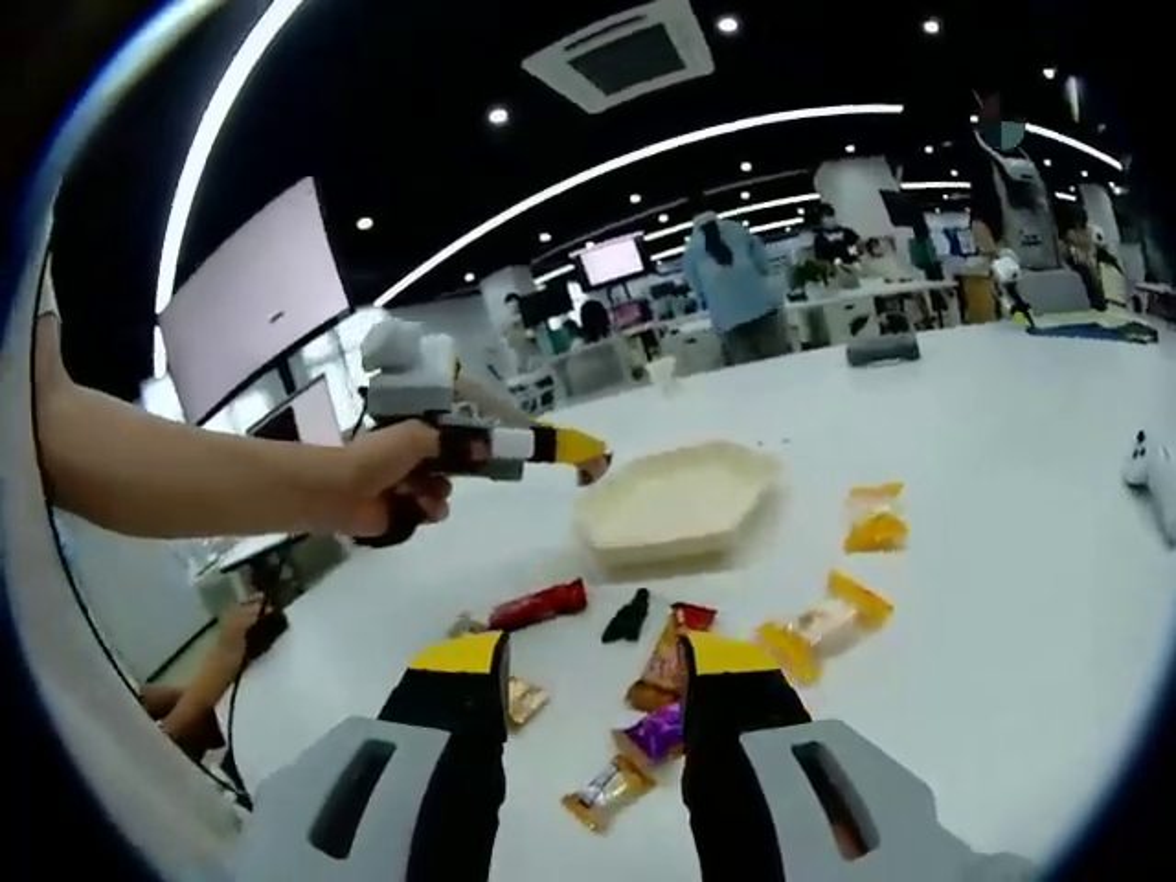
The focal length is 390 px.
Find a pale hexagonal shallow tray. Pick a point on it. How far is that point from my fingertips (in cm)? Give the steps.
Where the fingertips would meet: at (627, 614), depth ≈ 12.8 cm
Pale hexagonal shallow tray: at (675, 504), depth ≈ 40.3 cm
Forward = object depth - fingertip depth = 40.3 - 12.8 = 27.5 cm
Right of the fingertips ≈ 7.3 cm
Down from the fingertips ≈ -0.4 cm
Straight-line distance = √(forward² + right² + down²) = √(27.5² + 7.3² + (-0.4)²) = 28.5 cm
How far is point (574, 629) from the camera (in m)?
0.28
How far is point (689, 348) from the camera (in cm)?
260.0
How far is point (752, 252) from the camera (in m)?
1.74
